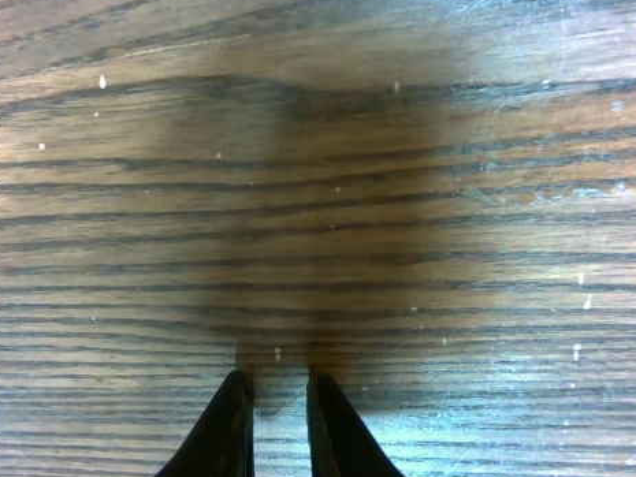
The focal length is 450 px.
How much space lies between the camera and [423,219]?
0.084 metres

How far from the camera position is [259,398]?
100 mm

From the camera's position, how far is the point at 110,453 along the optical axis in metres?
0.109

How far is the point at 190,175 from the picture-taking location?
0.282ft

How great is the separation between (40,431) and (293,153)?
3.84 inches

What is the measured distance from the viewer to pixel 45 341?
101mm

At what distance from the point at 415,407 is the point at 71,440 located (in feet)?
0.282

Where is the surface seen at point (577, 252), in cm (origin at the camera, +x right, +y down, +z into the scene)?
(4.7, 0.2, 8.3)

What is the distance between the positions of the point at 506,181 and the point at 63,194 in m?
0.087

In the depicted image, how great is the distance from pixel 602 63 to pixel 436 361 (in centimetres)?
6.1

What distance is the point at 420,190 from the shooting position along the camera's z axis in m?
0.083

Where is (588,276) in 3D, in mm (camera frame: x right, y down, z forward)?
(50, 7, 84)

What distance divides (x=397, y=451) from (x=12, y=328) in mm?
94

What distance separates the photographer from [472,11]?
7.3 centimetres

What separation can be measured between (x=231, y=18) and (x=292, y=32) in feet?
0.036

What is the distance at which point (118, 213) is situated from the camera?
0.295ft

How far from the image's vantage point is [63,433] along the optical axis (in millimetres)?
109

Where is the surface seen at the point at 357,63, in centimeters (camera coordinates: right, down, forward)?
(0.7, -3.0, 7.7)

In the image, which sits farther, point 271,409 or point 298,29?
point 271,409
